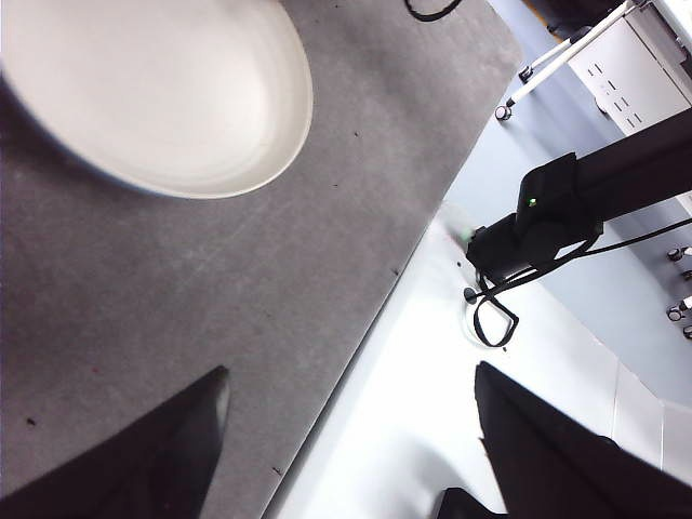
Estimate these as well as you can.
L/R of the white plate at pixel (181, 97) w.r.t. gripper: left
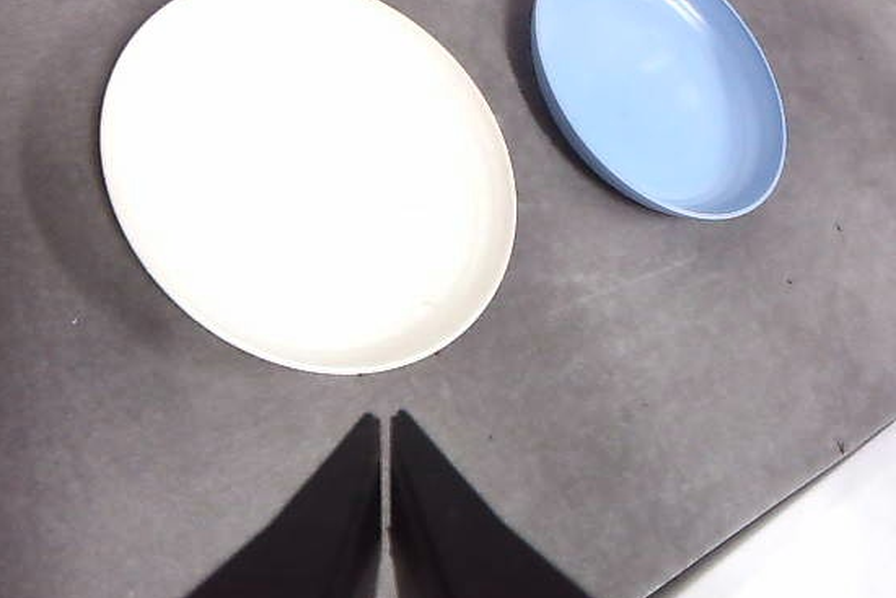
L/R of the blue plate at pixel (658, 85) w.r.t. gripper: right
